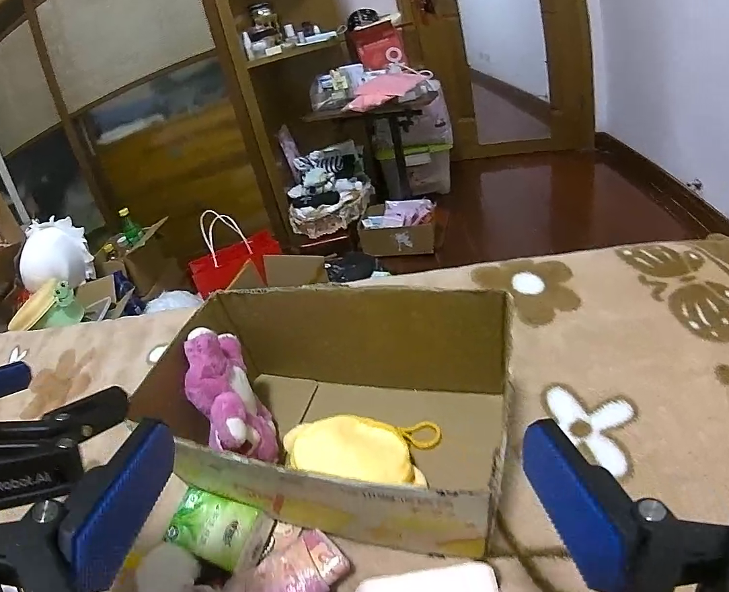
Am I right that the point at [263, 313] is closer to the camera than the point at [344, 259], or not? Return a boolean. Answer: true
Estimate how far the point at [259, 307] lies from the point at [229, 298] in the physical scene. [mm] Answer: 29 millimeters
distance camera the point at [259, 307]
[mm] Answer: 335 millimeters
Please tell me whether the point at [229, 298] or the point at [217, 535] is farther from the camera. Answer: the point at [229, 298]
